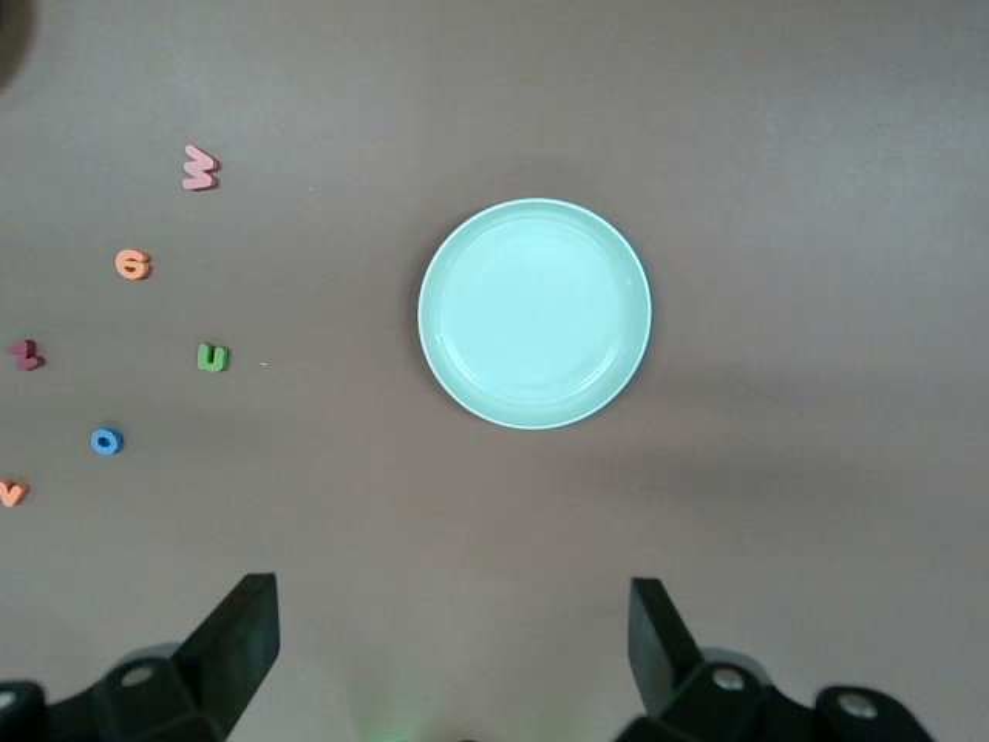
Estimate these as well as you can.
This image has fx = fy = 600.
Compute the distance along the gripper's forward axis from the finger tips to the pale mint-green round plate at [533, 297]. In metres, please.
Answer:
Still 0.373 m.
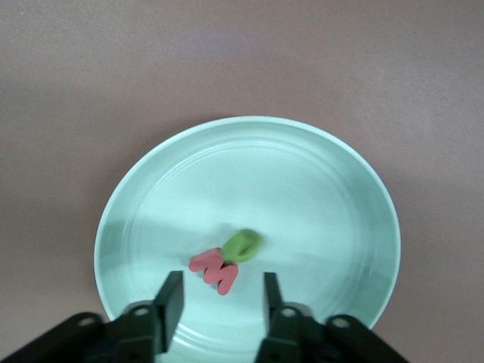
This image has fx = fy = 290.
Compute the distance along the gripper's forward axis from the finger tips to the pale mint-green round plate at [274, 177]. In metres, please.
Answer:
Still 0.039 m.
